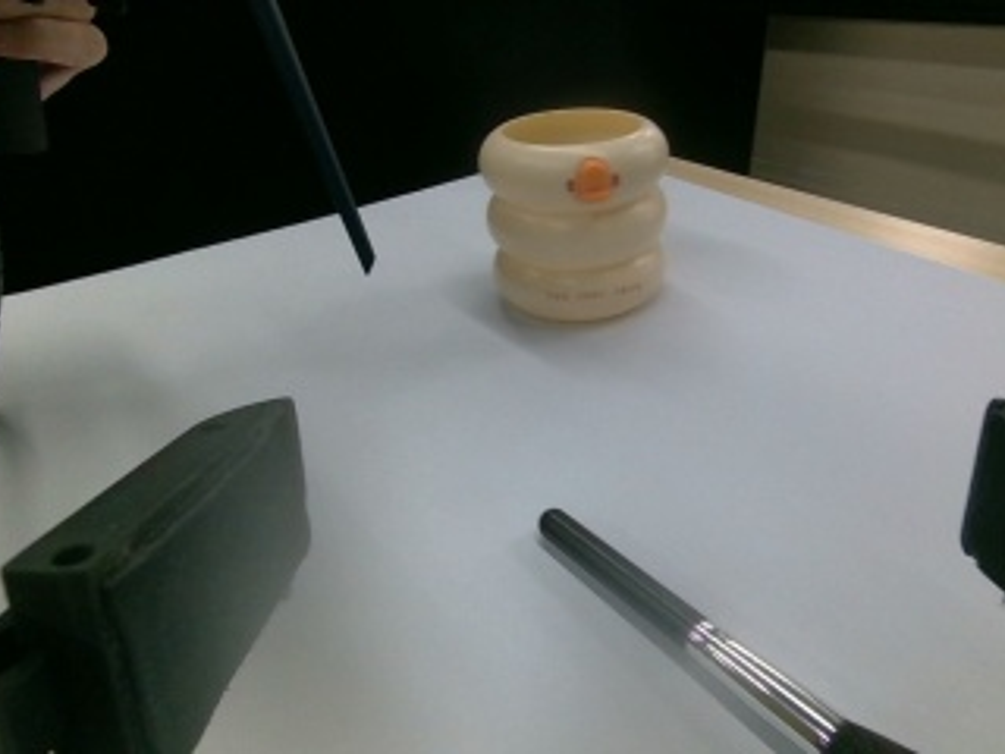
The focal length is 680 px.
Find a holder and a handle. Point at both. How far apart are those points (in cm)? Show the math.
Holder: at (576, 215), depth ≈ 34.6 cm
Handle: at (692, 639), depth ≈ 20.2 cm
Offset across the image ≈ 16.4 cm
Depth offset = 34.6 − 20.2 = 14.4 cm
Total distance = √(offset across the image² + depth offset²) = √(16.4² + 14.4²) = 21.8 cm
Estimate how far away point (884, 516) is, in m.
0.25
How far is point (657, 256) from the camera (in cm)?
38.9
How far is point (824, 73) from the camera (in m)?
1.49
